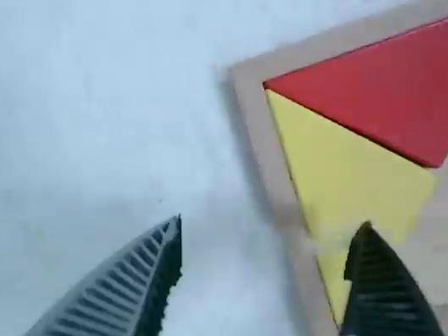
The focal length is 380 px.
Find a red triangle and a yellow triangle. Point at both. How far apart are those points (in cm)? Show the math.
Red triangle: pixel (390, 86), depth: about 13.1 cm
Yellow triangle: pixel (348, 179), depth: about 13.4 cm
Difference in the image plane: about 3.5 cm
Depth difference = 13.4 - 13.1 = 0.3 cm
Straight-line distance = sqrt(difference in the image plane^2 + depth difference^2) = sqrt(3.5^2 + 0.3^2) = 3.5 cm
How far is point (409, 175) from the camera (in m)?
0.132
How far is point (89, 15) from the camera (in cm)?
15.0
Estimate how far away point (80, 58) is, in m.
0.152
